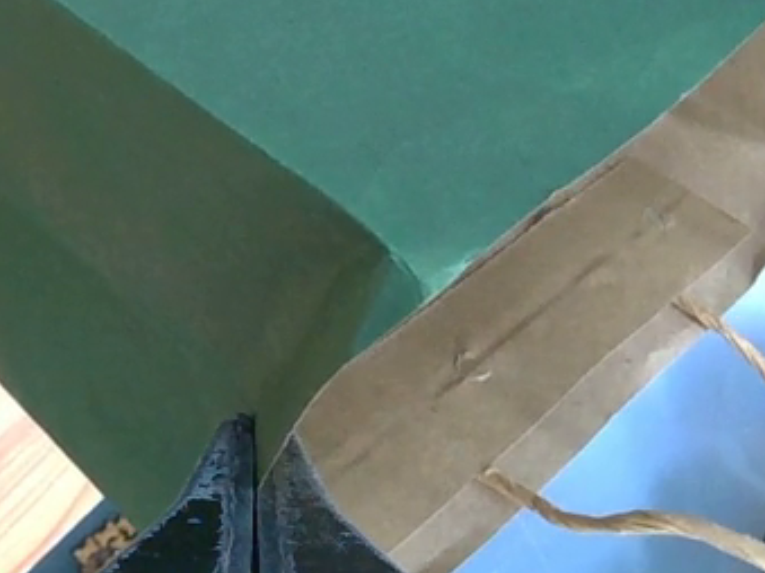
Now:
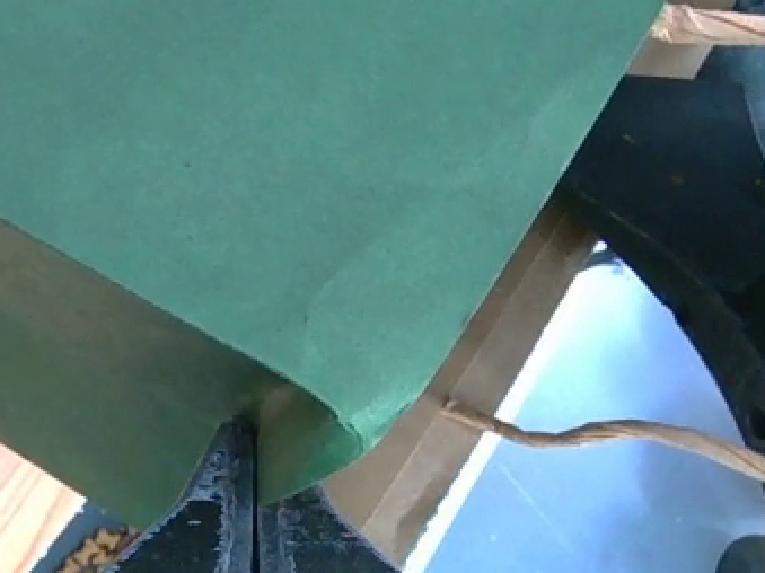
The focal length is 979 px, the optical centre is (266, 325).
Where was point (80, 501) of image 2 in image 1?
[109, 487]
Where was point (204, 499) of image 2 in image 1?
on the gripper
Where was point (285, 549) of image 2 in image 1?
on the gripper
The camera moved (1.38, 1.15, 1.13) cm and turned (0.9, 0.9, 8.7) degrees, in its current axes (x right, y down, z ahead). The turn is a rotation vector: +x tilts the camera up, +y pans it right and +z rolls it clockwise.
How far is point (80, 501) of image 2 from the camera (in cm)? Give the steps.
Match in image 1: (109, 487)
Lens distortion: small
Corrected for the turn = (109, 487) rotated by (-0.9, -0.9, -8.7) degrees = (120, 526)
Parallax in x = 120 − 80 = 40 px
Pixels from centre = 120 − 266 = -146 px
Depth = (focal length × move right − pixels from centre × move ahead) ÷ parallax = (979 × 1.38 − (-146) × 1.13) ÷ 40 = (1351.02 − (-164.98)) ÷ 40 = 1516 ÷ 40 = 37.9 cm
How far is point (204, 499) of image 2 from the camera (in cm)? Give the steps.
Match in image 1: it moves with the camera, so can't triangulate
Depth by eye ≈ 10.7 cm
